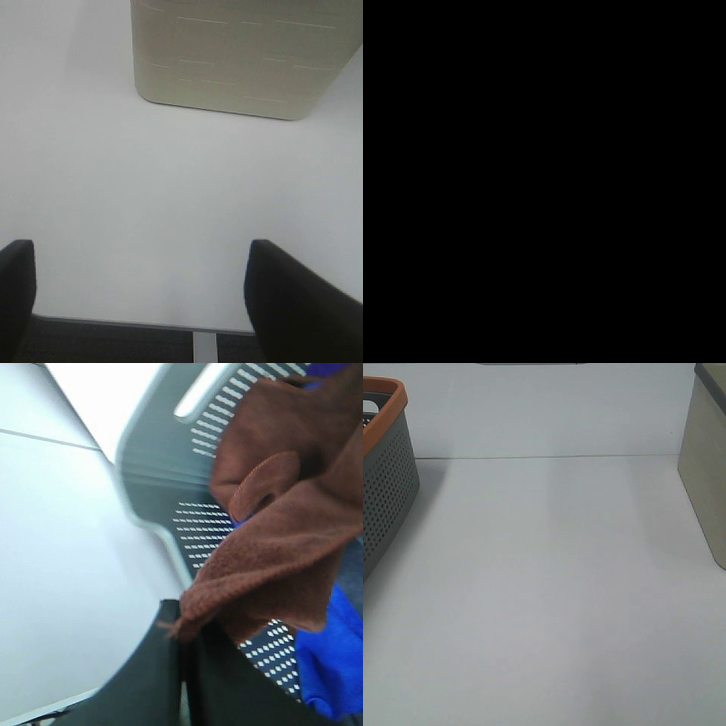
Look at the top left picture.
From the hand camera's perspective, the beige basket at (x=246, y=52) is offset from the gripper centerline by 48 mm up.
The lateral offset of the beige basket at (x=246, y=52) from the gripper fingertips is 100 mm right.
